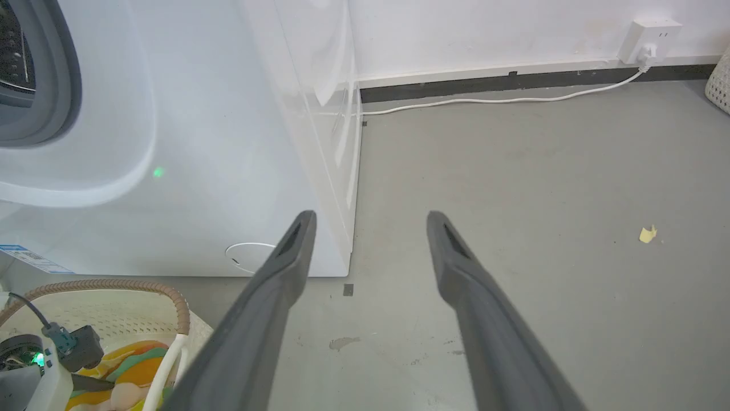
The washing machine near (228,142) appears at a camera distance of 9 in.
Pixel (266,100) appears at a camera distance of 8 in.
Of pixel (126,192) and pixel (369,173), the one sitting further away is pixel (369,173).
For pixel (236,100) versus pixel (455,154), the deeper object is pixel (455,154).
